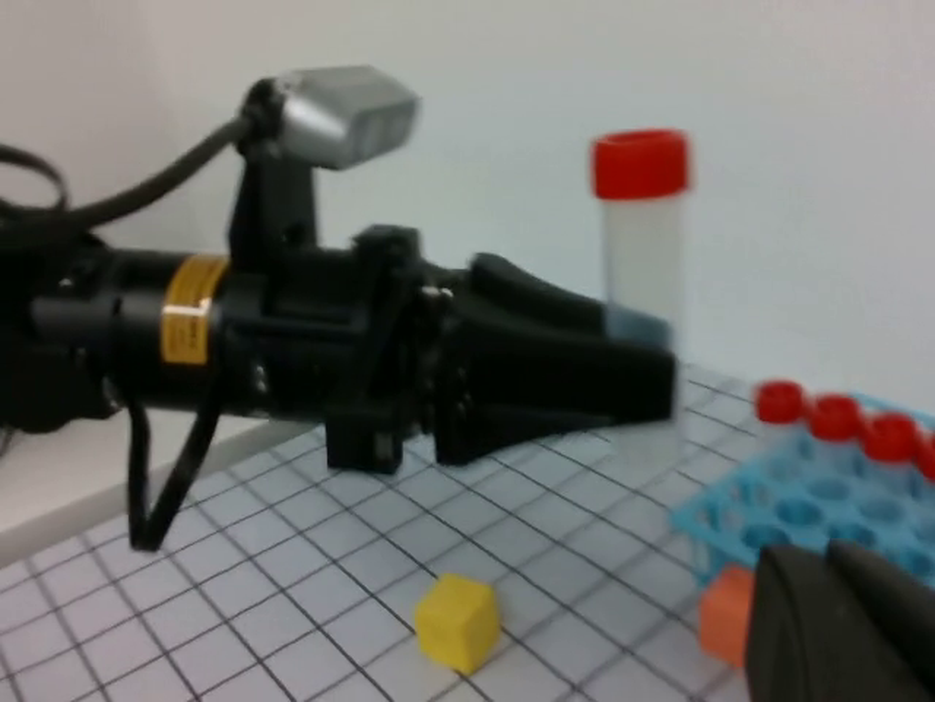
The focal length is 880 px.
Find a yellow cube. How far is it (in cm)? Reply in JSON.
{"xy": [458, 623], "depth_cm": 44.2}
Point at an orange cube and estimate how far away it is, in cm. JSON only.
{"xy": [726, 613], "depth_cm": 43.3}
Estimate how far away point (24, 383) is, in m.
0.290
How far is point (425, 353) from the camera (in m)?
0.266
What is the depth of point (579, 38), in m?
0.702
